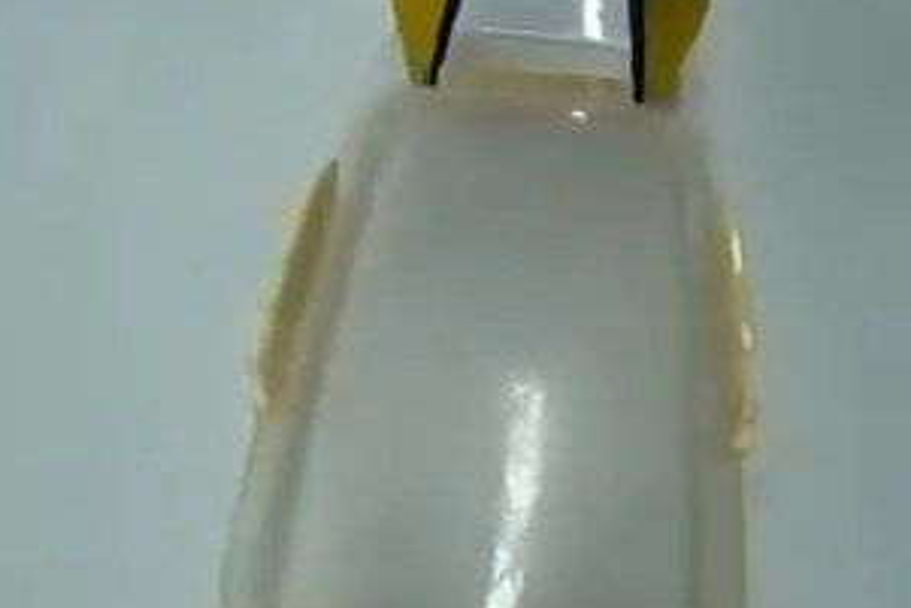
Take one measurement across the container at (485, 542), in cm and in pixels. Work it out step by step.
Real span ≈ 11.7 cm
Edge pixels: (259, 385), (738, 458)
Apparent span = √((738 - 259)² + (458 - 385)²) = 485 px
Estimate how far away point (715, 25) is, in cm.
23.0
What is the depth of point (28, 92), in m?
0.224
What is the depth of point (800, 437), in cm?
14.8
